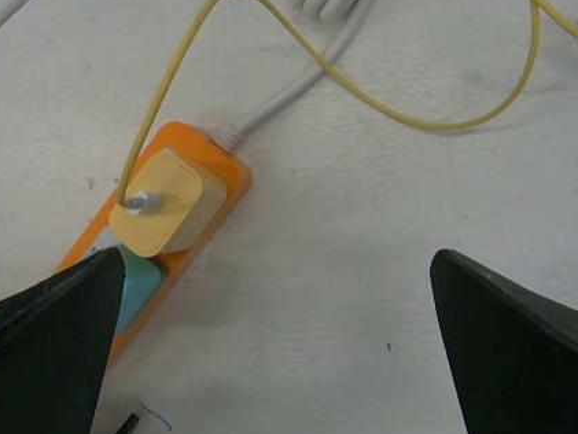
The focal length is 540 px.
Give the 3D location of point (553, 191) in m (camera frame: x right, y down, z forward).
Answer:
(0.133, -0.013, 0.271)

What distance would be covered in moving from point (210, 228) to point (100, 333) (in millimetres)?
149

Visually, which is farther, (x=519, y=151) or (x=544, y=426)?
(x=519, y=151)

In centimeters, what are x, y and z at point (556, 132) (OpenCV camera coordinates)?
(13.4, -4.2, 27.0)

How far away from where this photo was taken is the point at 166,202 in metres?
0.22

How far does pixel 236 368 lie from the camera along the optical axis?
0.968ft

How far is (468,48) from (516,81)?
29 millimetres

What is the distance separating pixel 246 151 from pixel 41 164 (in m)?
0.12

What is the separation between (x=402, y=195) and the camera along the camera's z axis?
280mm

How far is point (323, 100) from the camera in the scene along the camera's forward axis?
28.2 cm

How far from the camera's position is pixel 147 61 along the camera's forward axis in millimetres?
293

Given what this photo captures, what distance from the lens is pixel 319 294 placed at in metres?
0.29

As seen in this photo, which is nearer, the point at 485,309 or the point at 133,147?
the point at 485,309

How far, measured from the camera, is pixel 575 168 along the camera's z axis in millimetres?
270

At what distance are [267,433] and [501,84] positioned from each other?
0.724 ft

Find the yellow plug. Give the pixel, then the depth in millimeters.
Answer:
(159,205), 220 millimeters

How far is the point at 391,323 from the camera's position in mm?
284

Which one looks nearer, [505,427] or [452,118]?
[505,427]
